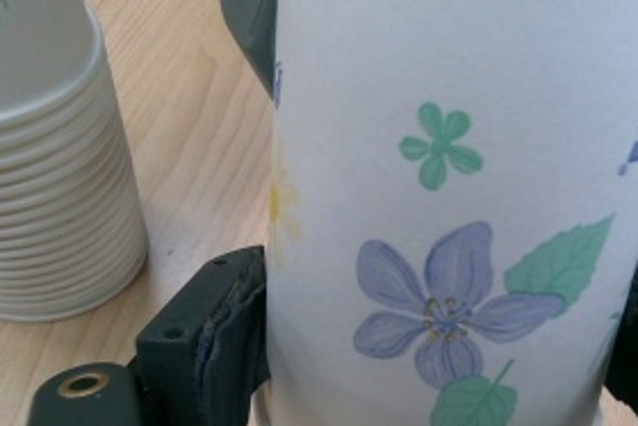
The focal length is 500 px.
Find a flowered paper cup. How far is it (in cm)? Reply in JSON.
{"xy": [475, 112], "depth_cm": 5.7}
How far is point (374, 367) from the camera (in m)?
0.074
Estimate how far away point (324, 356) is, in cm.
7.7
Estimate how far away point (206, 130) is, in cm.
25.7
